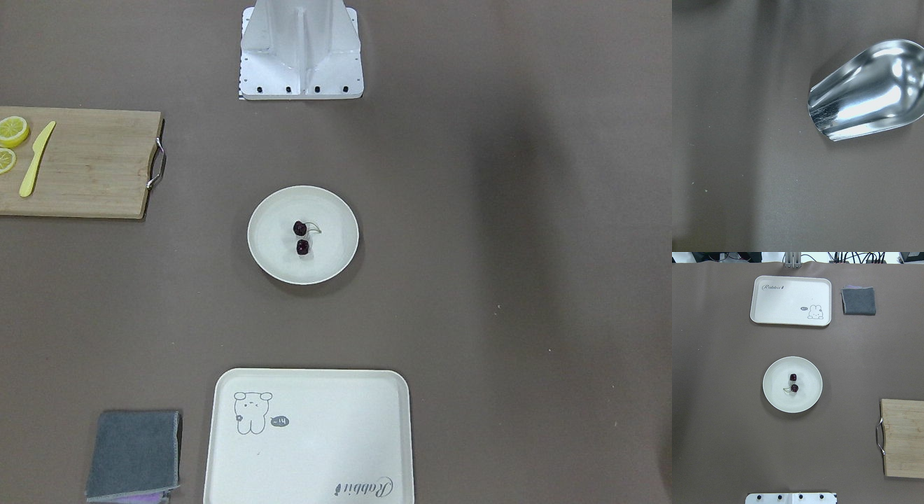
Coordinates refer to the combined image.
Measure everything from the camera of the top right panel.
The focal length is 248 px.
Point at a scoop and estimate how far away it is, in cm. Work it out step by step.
Location: (872, 91)
Edges: (879, 42), (902, 126)
Apparent size = sqrt((902 - 879)**2 + (126 - 42)**2) = 87 px
True size ~ 9.8 cm
Depth = focal length * true size / apparent size = 248 * 9.8 / 87 = 27.9 cm
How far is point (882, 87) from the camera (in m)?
0.29
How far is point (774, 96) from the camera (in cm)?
31.2
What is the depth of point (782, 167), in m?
0.32
